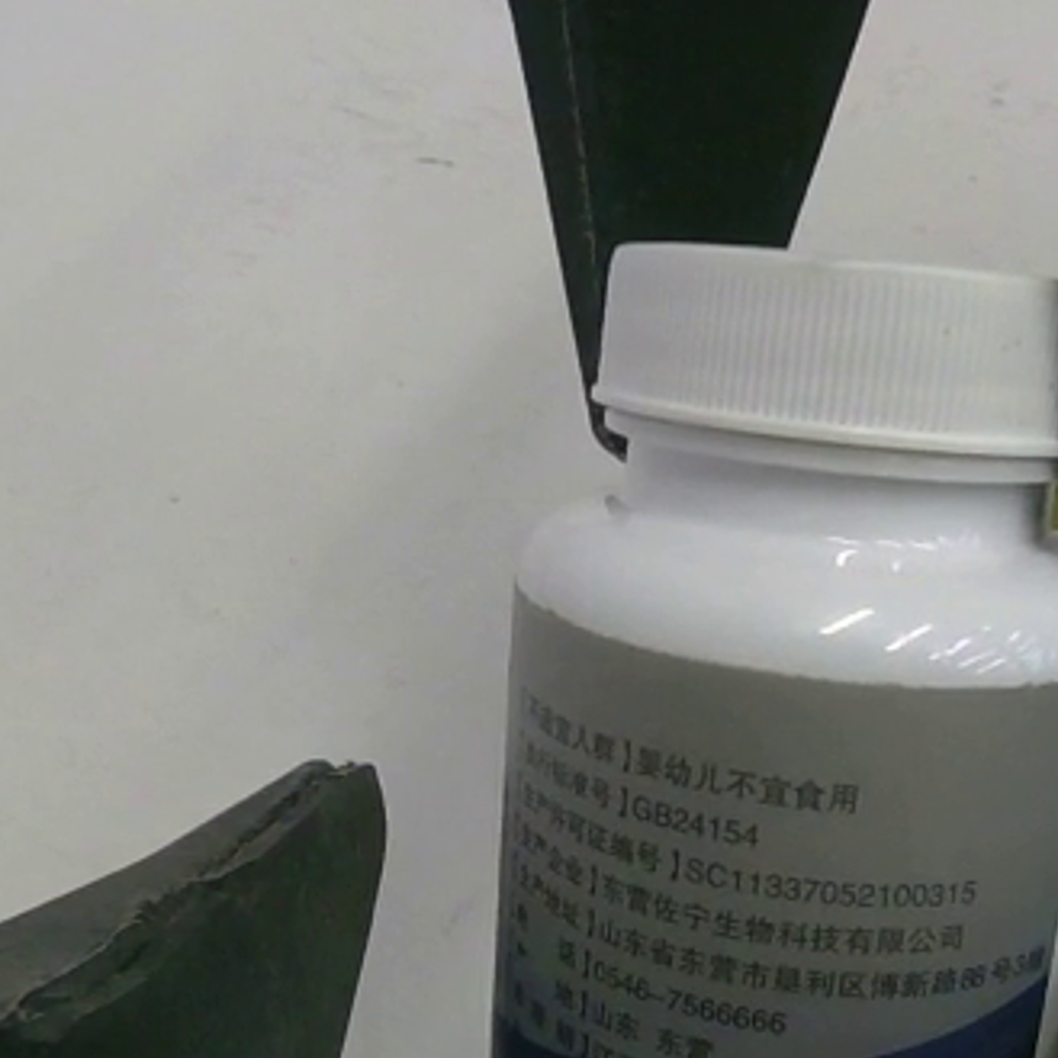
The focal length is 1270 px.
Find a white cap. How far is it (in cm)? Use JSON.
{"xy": [885, 355], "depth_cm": 8.1}
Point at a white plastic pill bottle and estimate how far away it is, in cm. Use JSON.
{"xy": [821, 693], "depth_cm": 8.1}
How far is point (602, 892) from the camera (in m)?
0.09
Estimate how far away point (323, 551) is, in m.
0.33
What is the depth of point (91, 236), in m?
0.40
